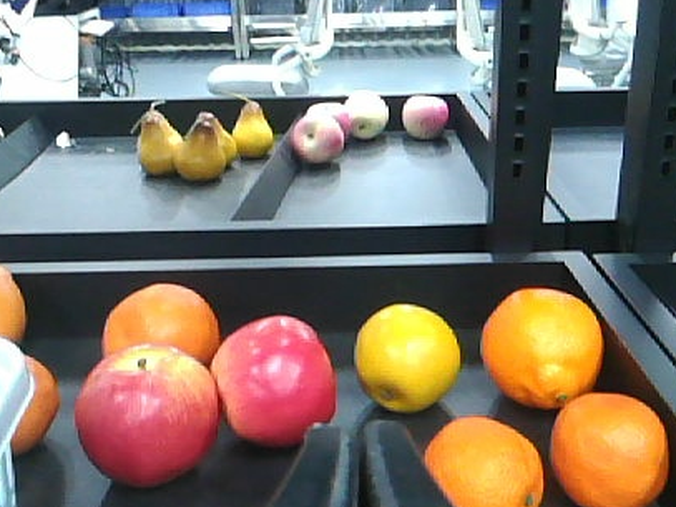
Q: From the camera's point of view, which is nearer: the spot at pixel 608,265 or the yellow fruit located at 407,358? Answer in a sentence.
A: The yellow fruit located at 407,358 is closest.
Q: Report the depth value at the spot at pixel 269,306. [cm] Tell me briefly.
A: 83.0cm from the camera.
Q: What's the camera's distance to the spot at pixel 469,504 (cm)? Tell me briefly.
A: Roughly 47.5cm from the viewpoint.
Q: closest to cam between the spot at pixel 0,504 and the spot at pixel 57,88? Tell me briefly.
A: Going with the spot at pixel 0,504.
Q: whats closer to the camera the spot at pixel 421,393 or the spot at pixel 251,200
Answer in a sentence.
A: That would be the spot at pixel 421,393.
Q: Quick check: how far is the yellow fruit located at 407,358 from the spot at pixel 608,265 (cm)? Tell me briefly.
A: Somewhere around 24.9cm.
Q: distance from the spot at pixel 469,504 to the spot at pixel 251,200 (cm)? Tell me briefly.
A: Straight line: 64.7cm.
